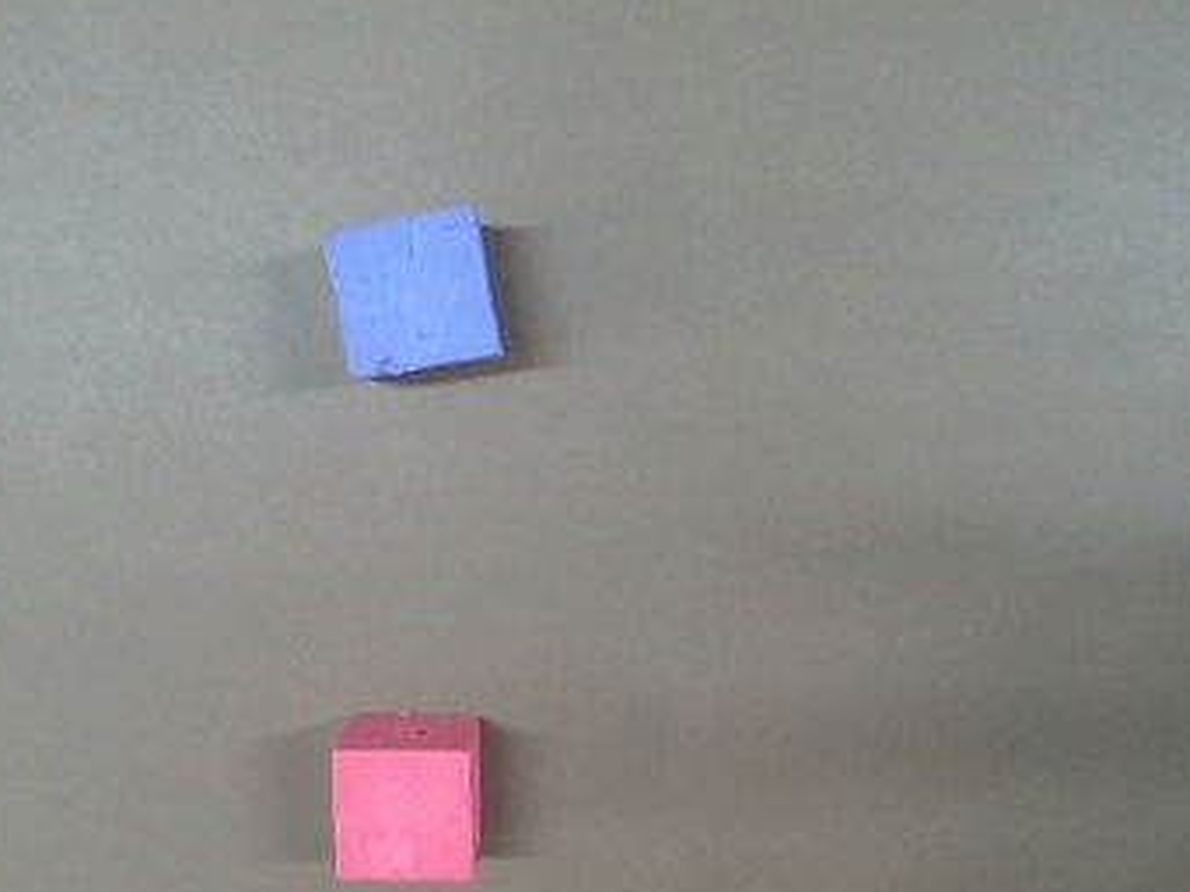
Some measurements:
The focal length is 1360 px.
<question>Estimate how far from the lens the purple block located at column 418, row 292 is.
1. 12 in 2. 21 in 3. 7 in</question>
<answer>2</answer>
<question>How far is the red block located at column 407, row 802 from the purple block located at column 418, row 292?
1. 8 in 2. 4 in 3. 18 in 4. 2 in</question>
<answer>1</answer>
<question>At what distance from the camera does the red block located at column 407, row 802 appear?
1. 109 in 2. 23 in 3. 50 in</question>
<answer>2</answer>
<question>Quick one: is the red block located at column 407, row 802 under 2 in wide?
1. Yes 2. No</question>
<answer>2</answer>
